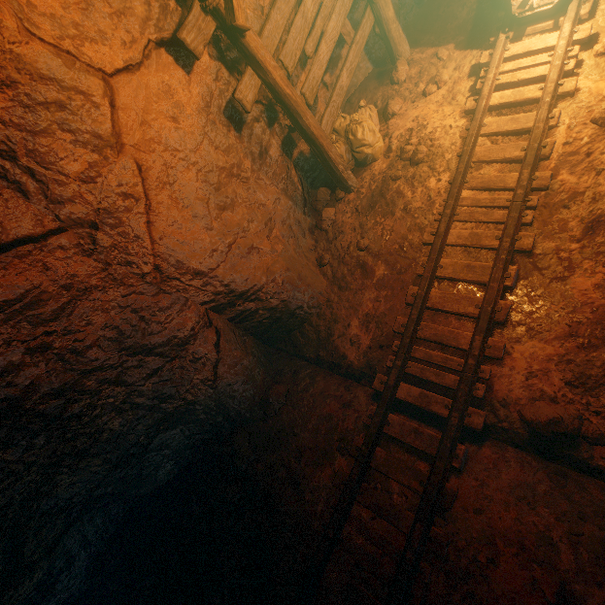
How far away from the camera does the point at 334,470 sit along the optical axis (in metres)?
3.53

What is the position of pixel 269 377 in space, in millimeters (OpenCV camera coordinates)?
(-488, 1106, 4575)

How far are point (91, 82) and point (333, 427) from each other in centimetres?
417

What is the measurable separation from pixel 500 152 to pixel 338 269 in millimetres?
2513

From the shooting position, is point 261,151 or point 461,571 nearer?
point 461,571

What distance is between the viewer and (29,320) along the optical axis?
2.66m

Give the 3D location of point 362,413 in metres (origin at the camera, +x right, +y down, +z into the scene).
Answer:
(0.74, 1.37, 3.83)

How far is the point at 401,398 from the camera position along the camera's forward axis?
354 centimetres

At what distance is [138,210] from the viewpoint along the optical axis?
3044 millimetres

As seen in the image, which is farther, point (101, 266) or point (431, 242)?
point (431, 242)

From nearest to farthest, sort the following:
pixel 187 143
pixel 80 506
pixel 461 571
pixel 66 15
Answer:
1. pixel 66 15
2. pixel 461 571
3. pixel 187 143
4. pixel 80 506

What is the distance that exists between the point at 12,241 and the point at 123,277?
0.87 meters

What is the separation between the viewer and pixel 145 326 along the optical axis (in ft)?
11.1

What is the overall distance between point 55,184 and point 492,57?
5478mm

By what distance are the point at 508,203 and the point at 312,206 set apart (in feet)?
9.59

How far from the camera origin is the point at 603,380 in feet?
9.27

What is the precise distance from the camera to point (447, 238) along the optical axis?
3919 millimetres

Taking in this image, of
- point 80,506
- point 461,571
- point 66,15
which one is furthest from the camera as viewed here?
point 80,506

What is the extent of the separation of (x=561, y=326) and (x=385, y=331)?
5.88 ft

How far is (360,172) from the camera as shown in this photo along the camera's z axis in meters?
5.23

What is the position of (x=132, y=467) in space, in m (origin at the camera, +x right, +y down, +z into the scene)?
(-2.16, 2.10, 3.91)

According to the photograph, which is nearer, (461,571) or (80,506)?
(461,571)

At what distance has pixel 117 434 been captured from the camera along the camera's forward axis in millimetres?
3655
